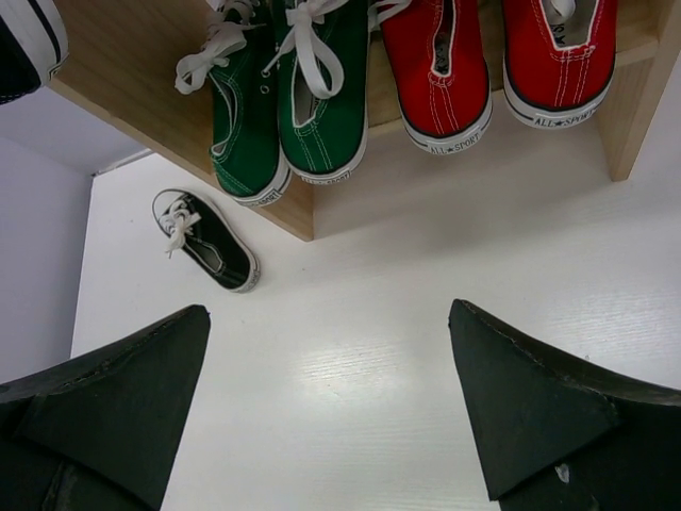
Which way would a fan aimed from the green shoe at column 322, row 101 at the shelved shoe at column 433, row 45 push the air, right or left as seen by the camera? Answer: Right
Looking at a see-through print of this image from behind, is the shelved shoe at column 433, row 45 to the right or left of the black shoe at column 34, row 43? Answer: Left
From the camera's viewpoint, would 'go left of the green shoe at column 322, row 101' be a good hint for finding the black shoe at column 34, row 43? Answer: Yes
